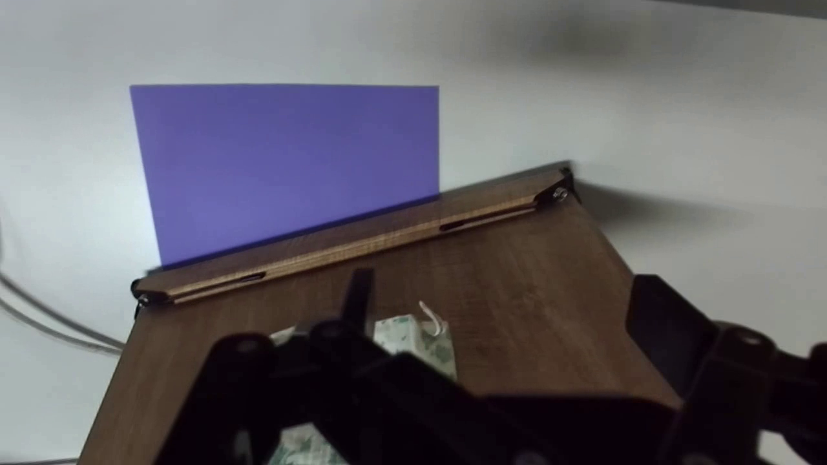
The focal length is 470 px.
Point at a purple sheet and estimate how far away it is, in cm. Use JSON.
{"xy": [276, 159], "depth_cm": 42.0}
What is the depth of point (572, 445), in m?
0.083
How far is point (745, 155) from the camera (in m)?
0.449
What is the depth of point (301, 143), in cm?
41.7
